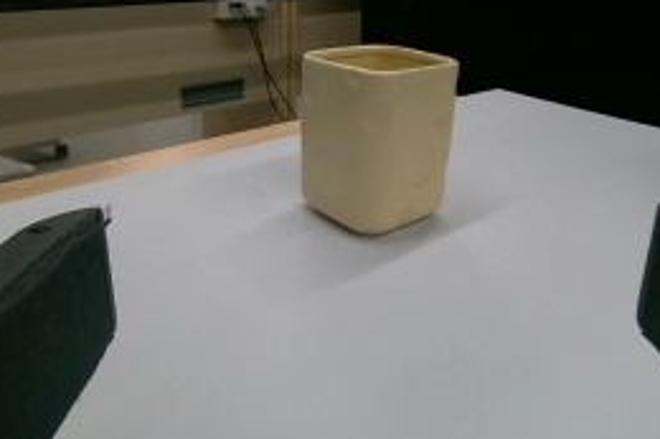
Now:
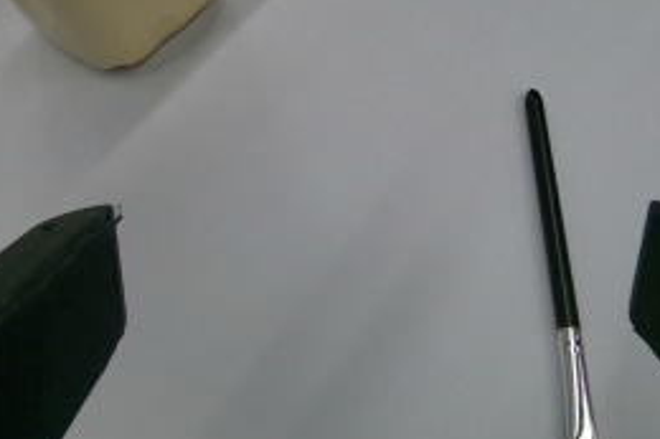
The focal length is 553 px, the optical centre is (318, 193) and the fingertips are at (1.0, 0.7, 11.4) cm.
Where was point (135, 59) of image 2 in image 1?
[381, 229]
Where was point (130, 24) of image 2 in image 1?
[390, 202]
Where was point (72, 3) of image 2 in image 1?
[364, 176]
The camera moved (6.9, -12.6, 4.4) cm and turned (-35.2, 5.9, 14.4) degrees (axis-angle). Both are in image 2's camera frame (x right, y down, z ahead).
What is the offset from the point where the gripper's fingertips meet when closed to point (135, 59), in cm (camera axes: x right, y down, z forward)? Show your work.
In image 1: (381, 229)
Lens distortion: small
With the camera's turn undone = (381, 229) rotated by (35.2, -5.9, -14.4) degrees = (288, -154)
Parallax in y = -154 - 59 = -213 px
Pixels from centre = -154 - 193 = -347 px
Depth = (focal length * move down - pixels from centre * move ahead) / parallax = (553 * (-12.6) - (-347) * 4.4) / (-213) = (-6967.8 - (-1526.8)) / (-213) = -5441 / (-213) = 25.5 cm
Right of the camera = (x - centre x) * depth / focal length = (135 - 318) * 25.5 / 553 = -8.4 cm
Down from the camera = (y - centre y) * depth / focal length = (59 - 193) * 25.5 / 553 = -6.2 cm
From the fingertips = (right, down, depth) - fingertips = (-8.4, -6.2, 25.5) - (1.0, 0.7, 11.4) = (-9.4, -6.9, 14.1) cm
Between the fingers? no
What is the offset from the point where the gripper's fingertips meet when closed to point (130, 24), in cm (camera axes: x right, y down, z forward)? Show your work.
In image 1: (390, 202)
Lens distortion: small
With the camera's turn undone = (390, 202) rotated by (35.2, -5.9, -14.4) degrees = (291, -194)
Parallax in y = -194 - 24 = -218 px
Pixels from centre = -194 - 193 = -387 px
Depth = (focal length * move down - pixels from centre * move ahead) / parallax = (553 * (-12.6) - (-387) * 4.4) / (-218) = (-6967.8 - (-1702.8)) / (-218) = -5265 / (-218) = 24.2 cm
Right of the camera = (x - centre x) * depth / focal length = (130 - 318) * 24.2 / 553 = -8.2 cm
Down from the camera = (y - centre y) * depth / focal length = (24 - 193) * 24.2 / 553 = -7.4 cm
From the fingertips = (right, down, depth) - fingertips = (-8.2, -7.4, 24.2) - (1.0, 0.7, 11.4) = (-9.2, -8.1, 12.8) cm
Between the fingers? no
